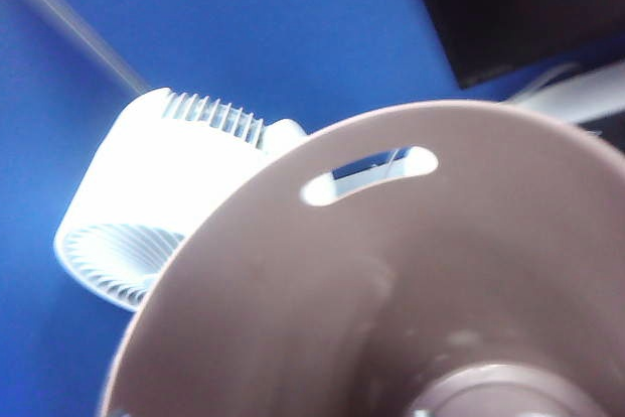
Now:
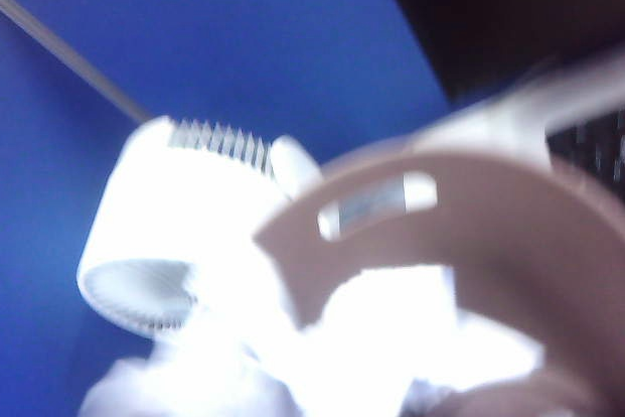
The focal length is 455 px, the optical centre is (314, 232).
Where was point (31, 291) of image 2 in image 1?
[8, 252]
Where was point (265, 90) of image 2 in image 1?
[268, 72]
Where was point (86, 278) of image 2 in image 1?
[66, 239]
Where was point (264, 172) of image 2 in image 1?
[258, 148]
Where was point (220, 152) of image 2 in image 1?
[217, 127]
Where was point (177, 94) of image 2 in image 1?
[179, 69]
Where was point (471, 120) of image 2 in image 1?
hidden
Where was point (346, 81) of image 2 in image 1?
[351, 70]
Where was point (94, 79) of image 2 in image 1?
[95, 46]
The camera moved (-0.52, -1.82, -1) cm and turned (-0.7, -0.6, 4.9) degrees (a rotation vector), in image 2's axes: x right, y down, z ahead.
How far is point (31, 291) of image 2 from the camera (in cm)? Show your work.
In image 1: (8, 252)
Lens distortion: small
Without the rotation = (8, 252) rotated by (0.7, 0.6, -4.9) degrees = (18, 272)
Parallax in y = 272 - 291 = -19 px
Pixels from centre = 272 - 232 = 40 px
Depth = (focal length * move down - pixels from centre * move ahead) / parallax = (455 * (-1.82) - 40 * (-1)) / (-19) = (-828.1 - (-40)) / (-19) = -788.1 / (-19) = 41.5 cm
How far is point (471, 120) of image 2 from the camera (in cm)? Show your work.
In image 1: hidden, so can't triangulate
Depth ~ 52.1 cm
